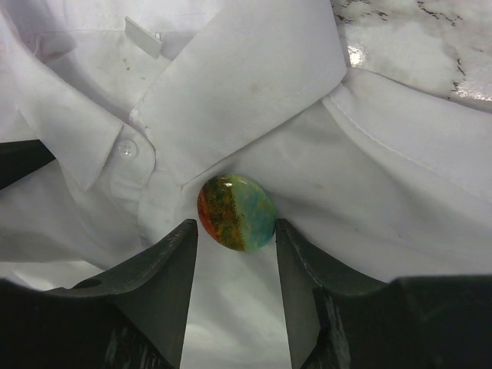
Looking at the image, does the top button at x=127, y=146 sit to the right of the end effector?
nope
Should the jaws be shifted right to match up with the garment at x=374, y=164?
yep
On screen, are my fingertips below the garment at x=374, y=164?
yep
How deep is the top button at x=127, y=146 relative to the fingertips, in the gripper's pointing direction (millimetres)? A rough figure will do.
49 mm
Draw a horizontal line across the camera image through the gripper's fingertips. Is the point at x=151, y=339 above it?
nope
